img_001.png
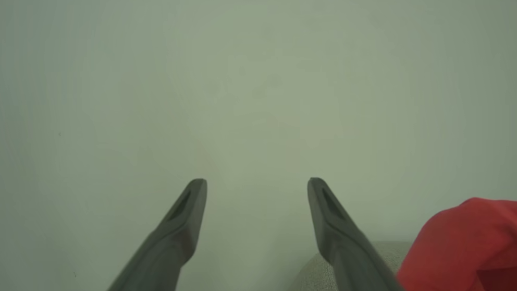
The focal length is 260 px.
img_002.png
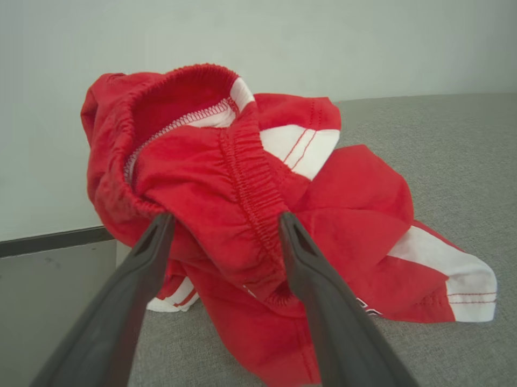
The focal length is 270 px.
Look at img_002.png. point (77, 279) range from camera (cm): 50.2
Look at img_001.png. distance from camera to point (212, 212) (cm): 38.8
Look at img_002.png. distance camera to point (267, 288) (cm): 11.7
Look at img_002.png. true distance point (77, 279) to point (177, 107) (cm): 54.0
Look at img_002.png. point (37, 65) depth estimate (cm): 34.4
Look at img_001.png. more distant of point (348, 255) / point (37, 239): point (37, 239)
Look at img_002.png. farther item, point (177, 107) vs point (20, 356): point (20, 356)
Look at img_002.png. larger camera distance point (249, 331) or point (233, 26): point (233, 26)
